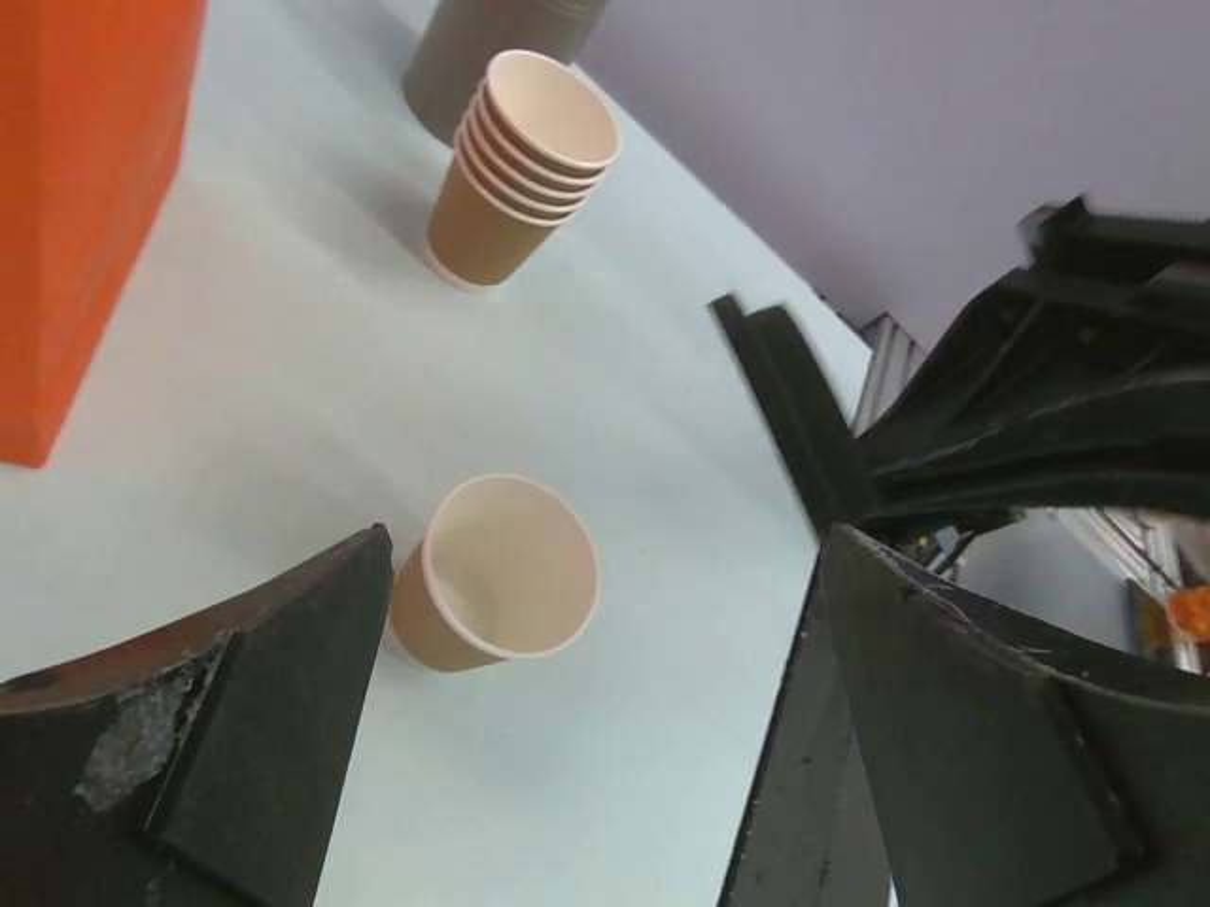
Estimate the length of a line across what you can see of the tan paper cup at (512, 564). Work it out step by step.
Real size: about 9.6 cm
Edge pixels: (452, 669), (553, 496)
Size in the image = sqrt((553 - 452)^2 + (669 - 496)^2) = 200 px
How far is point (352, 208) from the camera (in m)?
0.495
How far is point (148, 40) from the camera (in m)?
0.262
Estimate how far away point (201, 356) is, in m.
0.391
